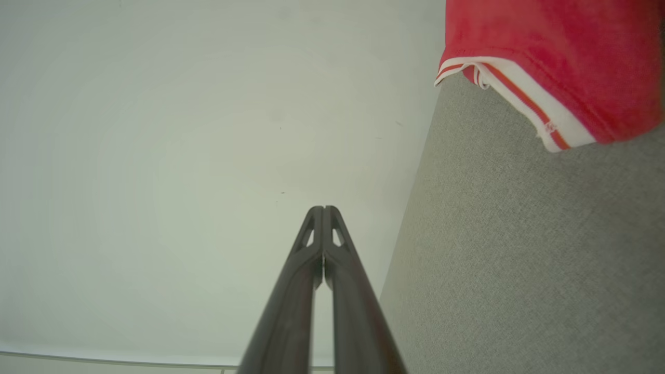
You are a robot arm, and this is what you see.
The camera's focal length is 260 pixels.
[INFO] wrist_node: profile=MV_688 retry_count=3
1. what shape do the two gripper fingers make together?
They form a narrow wedge that tapers to a tip.
2. Straight-line distance, the garment near (561, 52) to the spot near (520, 259)?
About 5 inches apart.
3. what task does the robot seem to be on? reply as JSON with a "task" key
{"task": "handling a piece of red fabric"}
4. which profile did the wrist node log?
MV_688
5. How far does the spot near (156, 155) lie from the point of view of this shot?
About 21 inches from the camera.
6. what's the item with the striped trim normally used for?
being worn as clothing
7. Tell me how far into the scene the point at (444, 325) sits, measured from the camera.
10 inches from the camera.
